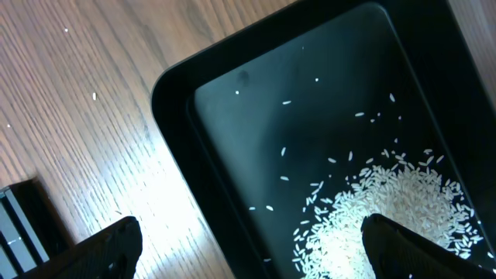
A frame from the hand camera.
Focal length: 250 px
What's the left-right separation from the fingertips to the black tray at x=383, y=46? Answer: right 9.7 cm
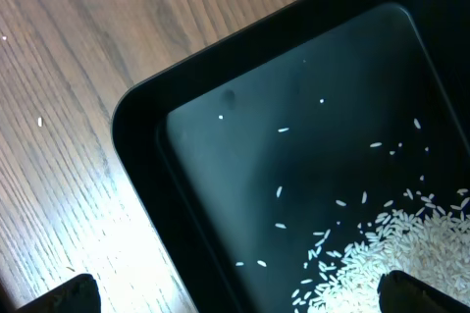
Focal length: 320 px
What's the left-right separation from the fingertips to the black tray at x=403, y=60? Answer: right 9.6 cm
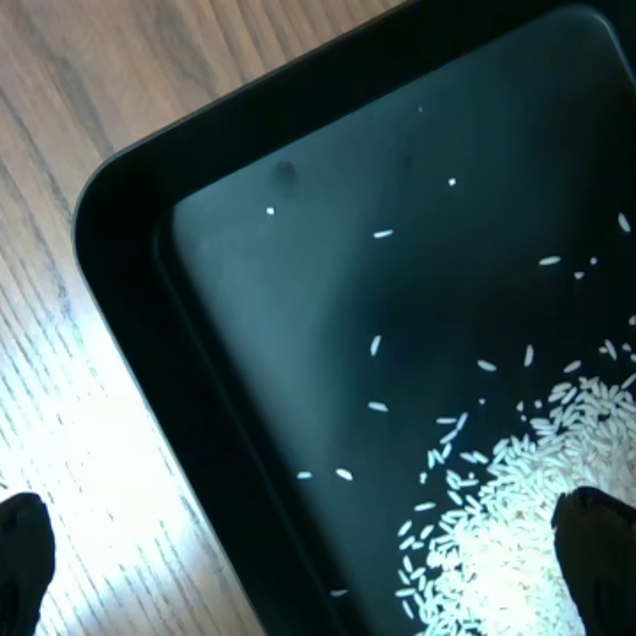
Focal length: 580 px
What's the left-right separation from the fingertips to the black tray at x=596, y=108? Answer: right 9.5 cm
